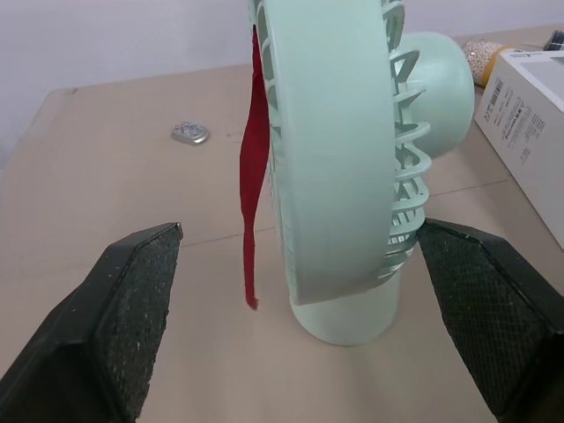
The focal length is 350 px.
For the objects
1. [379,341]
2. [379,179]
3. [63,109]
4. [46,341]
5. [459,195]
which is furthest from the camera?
[63,109]

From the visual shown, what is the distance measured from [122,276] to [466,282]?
7.1 centimetres

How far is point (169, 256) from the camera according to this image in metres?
0.091

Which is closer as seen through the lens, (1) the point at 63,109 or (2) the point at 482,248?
(2) the point at 482,248

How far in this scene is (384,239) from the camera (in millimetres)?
83

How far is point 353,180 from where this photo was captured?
7.5cm

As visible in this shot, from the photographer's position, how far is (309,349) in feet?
0.790

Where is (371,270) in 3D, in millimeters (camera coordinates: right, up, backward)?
(23, -15, -90)

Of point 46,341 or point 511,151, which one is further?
point 511,151

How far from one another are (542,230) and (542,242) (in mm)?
16

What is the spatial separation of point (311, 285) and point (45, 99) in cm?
66.4

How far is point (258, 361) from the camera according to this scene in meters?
0.235

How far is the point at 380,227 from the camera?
0.267 feet

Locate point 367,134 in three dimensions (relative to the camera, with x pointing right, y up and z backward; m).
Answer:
(0.018, 0.016, -0.072)

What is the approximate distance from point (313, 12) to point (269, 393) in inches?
8.59

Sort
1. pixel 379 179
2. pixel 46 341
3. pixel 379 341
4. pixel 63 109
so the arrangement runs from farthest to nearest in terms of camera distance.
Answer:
pixel 63 109, pixel 379 341, pixel 379 179, pixel 46 341

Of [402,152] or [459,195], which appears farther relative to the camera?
[459,195]

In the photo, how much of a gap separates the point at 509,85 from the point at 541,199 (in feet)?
0.419

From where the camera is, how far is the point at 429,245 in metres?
0.092

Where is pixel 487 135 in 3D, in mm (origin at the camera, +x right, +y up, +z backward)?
(239, 88, -398)

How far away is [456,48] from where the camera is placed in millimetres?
116

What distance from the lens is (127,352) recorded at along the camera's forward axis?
6.4 centimetres

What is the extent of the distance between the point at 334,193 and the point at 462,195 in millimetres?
315
